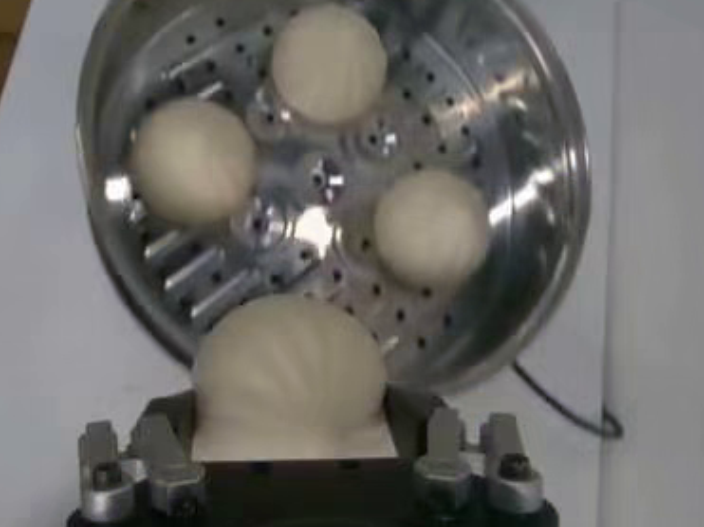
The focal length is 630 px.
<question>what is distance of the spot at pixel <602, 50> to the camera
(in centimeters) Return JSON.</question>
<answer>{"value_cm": 72.1}</answer>
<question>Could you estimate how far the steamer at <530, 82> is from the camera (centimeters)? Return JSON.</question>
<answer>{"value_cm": 41.5}</answer>
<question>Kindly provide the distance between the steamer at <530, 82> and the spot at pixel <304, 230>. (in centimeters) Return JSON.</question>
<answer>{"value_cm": 17.2}</answer>
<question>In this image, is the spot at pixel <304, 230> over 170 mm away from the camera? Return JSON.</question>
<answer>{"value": true}</answer>
